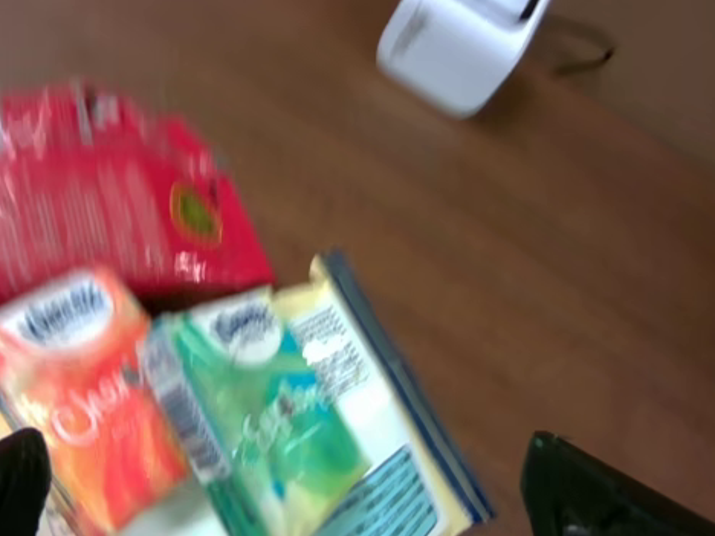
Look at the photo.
**Using only one horizontal arrow key, which one, right or left, walks a crosshair from the white barcode scanner onto the orange pack?**
left

**The orange pack gets reached by a sideways scan starting at the image centre if the scan goes which way, left or right?**
left

**Does the orange pack miss out on being the more distant of it and the white barcode scanner from the lens?**
yes

**Coming at the white barcode scanner from the side opposite the gripper: is that from the right or left in the image?**
right

**In a depth map where nearer surfaces are rendered brighter, which of the orange pack or the white barcode scanner would appear brighter?**
the orange pack

